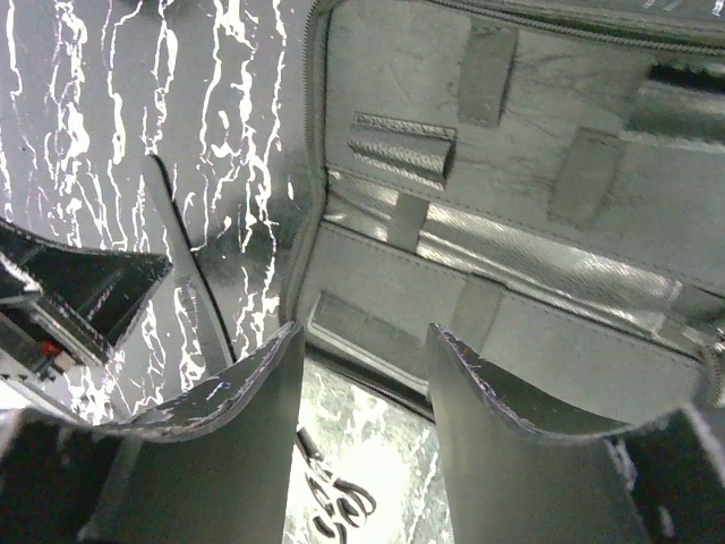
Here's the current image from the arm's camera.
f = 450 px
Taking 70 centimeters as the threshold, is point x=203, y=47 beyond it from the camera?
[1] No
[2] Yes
1

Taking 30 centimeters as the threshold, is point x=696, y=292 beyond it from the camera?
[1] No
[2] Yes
1

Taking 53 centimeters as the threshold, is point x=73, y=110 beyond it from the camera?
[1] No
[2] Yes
1

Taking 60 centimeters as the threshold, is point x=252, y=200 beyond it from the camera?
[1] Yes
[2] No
2

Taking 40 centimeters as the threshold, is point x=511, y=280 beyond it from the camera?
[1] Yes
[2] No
2

